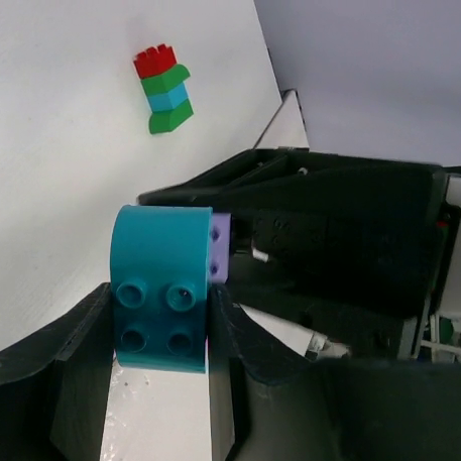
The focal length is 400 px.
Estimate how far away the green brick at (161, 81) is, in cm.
43.3
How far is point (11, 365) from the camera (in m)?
0.07
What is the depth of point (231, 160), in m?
0.21
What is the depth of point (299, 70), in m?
0.69
